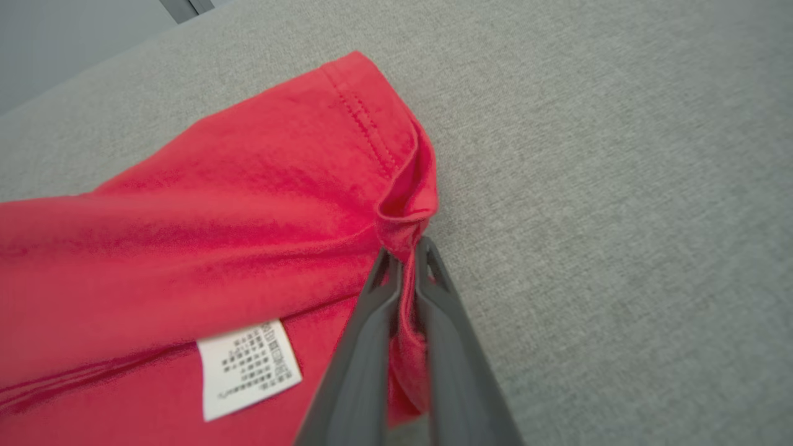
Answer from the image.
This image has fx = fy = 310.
Determine the physical width of the white care label.
a) 0.031 m b) 0.057 m c) 0.017 m
Answer: a
If I'm looking through this camera, how far away is the white care label?
a) 0.668 m b) 0.346 m c) 0.179 m d) 0.093 m
Answer: d
